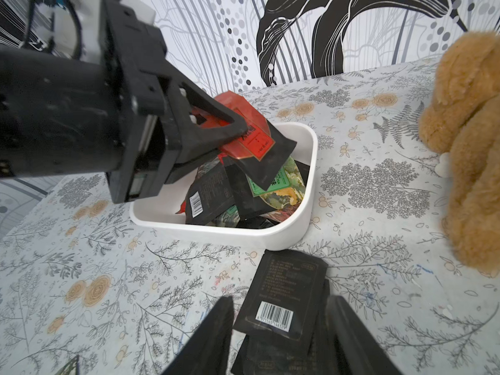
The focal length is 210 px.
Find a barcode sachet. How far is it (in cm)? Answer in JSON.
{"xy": [272, 314], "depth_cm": 20.3}
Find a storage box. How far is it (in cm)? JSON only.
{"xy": [153, 211], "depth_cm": 29.6}
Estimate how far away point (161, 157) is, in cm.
12.9
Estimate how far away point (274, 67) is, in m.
0.496
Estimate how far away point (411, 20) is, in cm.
38.7
